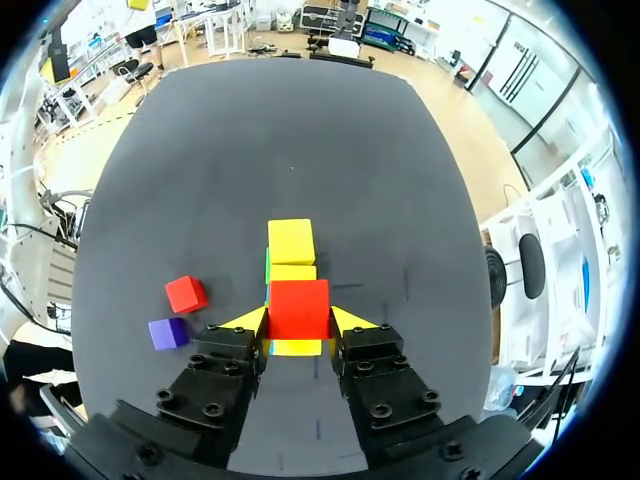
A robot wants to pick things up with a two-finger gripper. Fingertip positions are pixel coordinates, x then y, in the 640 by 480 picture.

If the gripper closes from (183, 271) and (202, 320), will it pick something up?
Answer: Yes

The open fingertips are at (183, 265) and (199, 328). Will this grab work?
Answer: Yes

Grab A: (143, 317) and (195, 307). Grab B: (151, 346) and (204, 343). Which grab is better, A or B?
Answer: B

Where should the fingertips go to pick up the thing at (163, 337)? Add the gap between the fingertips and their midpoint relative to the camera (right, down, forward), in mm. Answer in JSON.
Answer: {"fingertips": [[150, 341], [199, 326]], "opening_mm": 71, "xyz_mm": [-143, 109, 175]}

